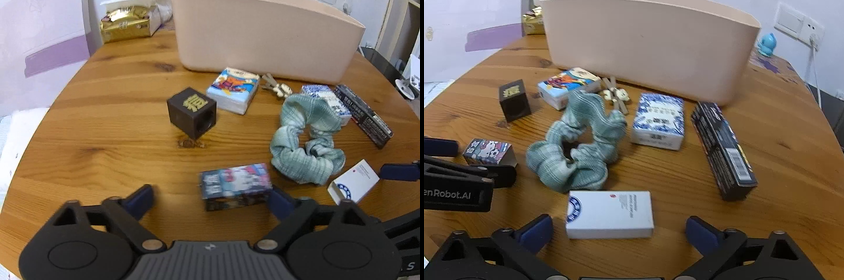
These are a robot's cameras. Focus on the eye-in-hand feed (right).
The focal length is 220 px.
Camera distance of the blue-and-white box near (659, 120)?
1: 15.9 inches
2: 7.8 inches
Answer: 2: 7.8 inches
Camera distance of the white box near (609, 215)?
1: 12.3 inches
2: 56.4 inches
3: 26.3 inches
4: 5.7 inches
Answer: 4: 5.7 inches
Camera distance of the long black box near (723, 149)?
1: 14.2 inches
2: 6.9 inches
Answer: 2: 6.9 inches
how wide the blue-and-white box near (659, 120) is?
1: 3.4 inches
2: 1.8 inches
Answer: 2: 1.8 inches
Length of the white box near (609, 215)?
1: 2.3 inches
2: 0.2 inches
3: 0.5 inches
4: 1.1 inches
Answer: 1: 2.3 inches
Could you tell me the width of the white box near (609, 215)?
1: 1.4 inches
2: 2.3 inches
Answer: 1: 1.4 inches
